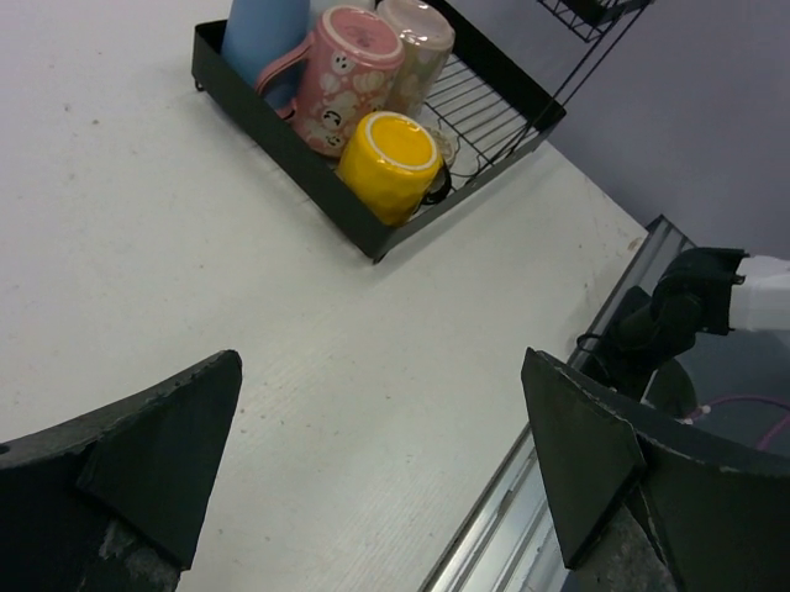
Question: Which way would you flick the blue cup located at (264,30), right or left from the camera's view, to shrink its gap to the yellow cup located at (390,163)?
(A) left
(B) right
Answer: B

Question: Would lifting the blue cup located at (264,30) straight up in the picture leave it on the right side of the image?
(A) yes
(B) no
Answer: B

